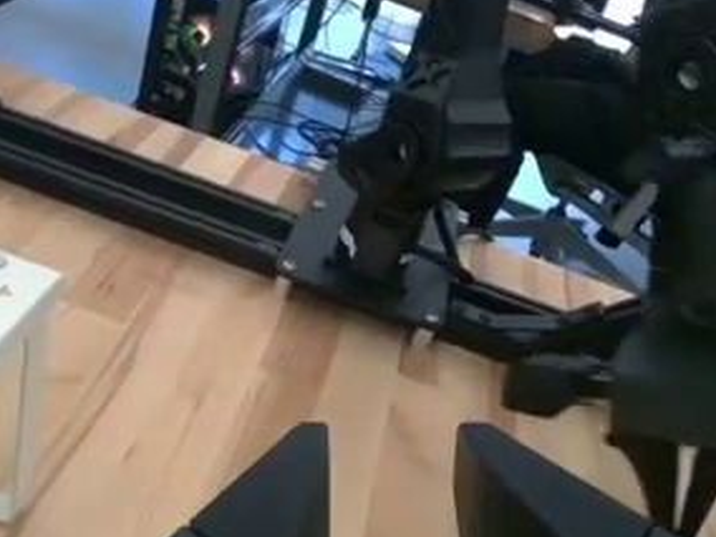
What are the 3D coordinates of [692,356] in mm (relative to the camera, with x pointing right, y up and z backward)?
(154, -41, -382)

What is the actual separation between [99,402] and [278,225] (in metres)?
0.235

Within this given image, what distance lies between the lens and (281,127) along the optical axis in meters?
2.682

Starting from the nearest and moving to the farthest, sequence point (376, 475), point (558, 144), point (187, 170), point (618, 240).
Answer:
point (376, 475) < point (187, 170) < point (558, 144) < point (618, 240)

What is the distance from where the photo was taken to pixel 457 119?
518 millimetres

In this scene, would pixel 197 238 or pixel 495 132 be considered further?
pixel 197 238

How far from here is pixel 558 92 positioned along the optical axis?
2100 mm

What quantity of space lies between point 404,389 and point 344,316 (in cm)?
7.9

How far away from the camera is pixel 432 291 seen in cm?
60.7

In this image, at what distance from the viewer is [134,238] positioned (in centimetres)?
59.0

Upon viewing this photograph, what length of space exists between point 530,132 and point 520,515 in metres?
2.169

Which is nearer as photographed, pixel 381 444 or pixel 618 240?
pixel 381 444

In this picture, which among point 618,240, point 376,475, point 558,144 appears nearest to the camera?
point 376,475

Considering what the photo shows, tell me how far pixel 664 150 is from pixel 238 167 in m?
0.410

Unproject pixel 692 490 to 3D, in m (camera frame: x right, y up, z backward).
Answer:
(0.175, -0.117, -0.428)

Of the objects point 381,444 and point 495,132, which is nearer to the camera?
point 381,444

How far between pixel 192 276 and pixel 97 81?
246.5 cm

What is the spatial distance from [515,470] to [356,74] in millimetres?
3020

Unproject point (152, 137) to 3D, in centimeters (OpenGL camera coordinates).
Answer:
(-18.4, 11.7, -73.3)

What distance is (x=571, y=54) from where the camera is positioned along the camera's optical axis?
6.841 feet

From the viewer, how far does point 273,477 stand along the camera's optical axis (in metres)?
0.085

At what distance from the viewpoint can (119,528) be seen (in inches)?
14.95

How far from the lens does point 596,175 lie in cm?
223.0
